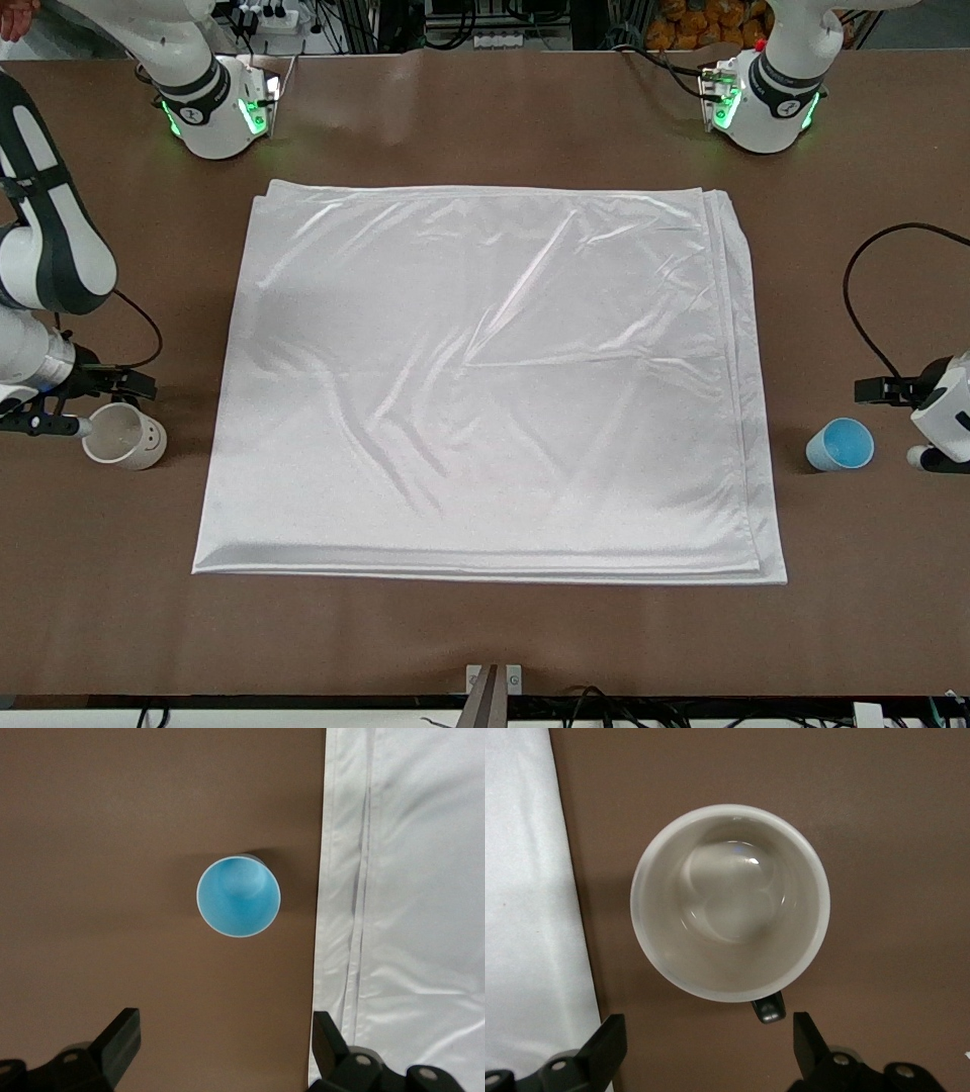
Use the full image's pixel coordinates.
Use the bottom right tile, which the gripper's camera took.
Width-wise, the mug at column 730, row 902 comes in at 0.10 metres.
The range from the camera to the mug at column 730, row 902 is 0.22 metres.
